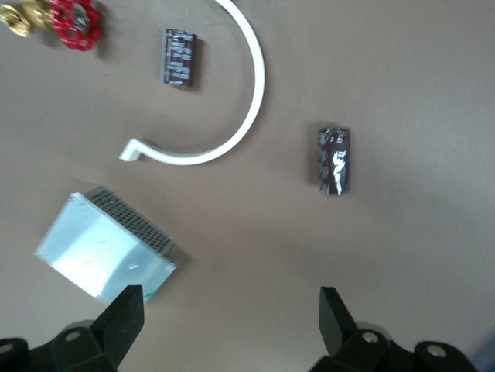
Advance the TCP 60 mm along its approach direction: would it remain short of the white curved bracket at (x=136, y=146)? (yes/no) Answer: yes
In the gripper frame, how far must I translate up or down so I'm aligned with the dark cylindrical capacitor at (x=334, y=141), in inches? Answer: up 3.8
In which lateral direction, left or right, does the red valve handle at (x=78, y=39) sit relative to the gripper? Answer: left
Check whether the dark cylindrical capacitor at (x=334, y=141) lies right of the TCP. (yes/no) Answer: yes
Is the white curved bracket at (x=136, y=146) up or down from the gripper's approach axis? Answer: up
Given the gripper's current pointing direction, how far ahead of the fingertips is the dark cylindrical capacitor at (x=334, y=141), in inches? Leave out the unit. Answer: 4.9
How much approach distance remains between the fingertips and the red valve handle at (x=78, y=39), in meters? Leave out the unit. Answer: 0.113
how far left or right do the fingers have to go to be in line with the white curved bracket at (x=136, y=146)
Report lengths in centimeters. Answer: left 10.3
